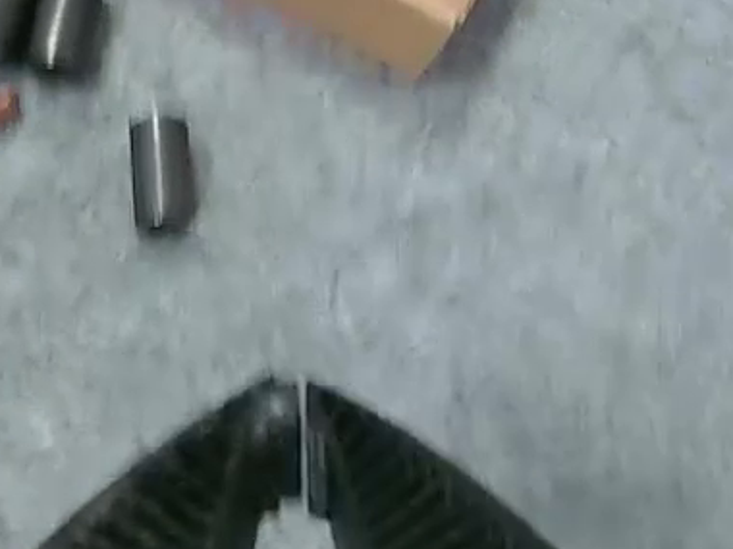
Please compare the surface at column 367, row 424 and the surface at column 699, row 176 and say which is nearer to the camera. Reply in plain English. Between the surface at column 367, row 424 and the surface at column 699, row 176, the one closer to the camera is the surface at column 367, row 424.
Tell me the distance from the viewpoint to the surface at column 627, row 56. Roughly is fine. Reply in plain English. The surface at column 627, row 56 appears at a camera distance of 33cm.
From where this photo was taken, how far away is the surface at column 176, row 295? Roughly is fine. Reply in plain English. The depth of the surface at column 176, row 295 is 26cm.
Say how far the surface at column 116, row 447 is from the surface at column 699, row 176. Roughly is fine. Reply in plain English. The Euclidean distance from the surface at column 116, row 447 to the surface at column 699, row 176 measures 22cm.
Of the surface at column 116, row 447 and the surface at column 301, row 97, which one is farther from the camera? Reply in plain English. Comparing the surface at column 116, row 447 and the surface at column 301, row 97, the more distant object is the surface at column 301, row 97.
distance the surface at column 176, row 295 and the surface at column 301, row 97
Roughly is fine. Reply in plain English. The direct distance between the surface at column 176, row 295 and the surface at column 301, row 97 works out to 8cm.
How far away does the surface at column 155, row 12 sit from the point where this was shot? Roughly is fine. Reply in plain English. From where the picture was taken, the surface at column 155, row 12 is about 28cm away.
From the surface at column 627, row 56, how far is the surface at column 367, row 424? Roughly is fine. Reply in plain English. The distance separating the surface at column 627, row 56 and the surface at column 367, row 424 is roughly 25cm.
